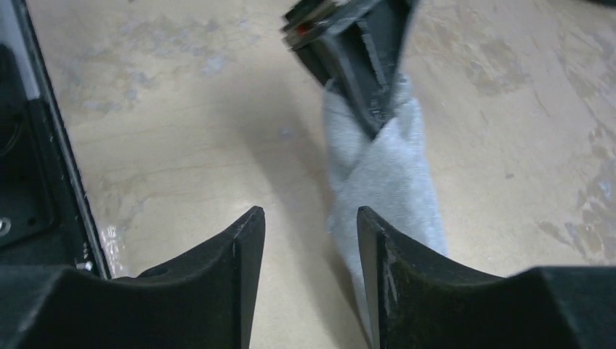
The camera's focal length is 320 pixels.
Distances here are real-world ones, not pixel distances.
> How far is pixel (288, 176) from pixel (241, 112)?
approximately 8.2 cm
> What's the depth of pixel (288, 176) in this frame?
approximately 29.4 cm
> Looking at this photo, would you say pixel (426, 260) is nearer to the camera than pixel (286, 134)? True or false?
true
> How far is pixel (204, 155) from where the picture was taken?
approximately 29.2 cm
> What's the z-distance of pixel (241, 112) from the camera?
approximately 31.2 cm
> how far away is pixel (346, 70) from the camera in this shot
approximately 18.6 cm
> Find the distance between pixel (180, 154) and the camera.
approximately 29.0 cm
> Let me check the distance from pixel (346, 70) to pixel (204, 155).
approximately 16.6 cm
